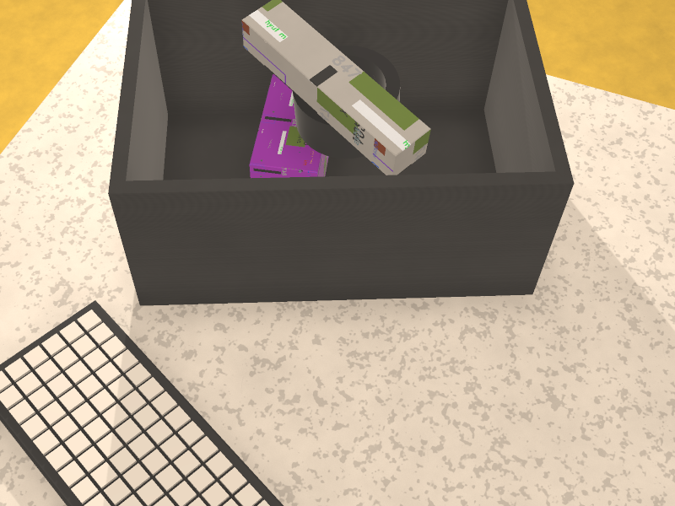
Distance from the point at (544, 30) to the box at (335, 88), in centimeters?
around 172.7 cm
Using depth, how far is the point at (656, 264) from the point at (335, 178), in centimeters?
around 37.0 cm
Is it the point at (544, 30) or the box at (335, 88) that's farther from the camera?
the point at (544, 30)
the camera and the point at (524, 41) more than 41 cm apart? Reply YES or NO.
YES
Depth estimate for the point at (656, 264), please. I need it in centimeters.
around 91.5 cm
Report the depth value at the point at (118, 426). I need it in centimeters.
around 78.4 cm
How far is the point at (359, 160) from where the picture was taken, in centimeters?
around 98.0 cm
For this image, determine the depth of the point at (119, 27). I need it in centimeters.
around 109.7 cm
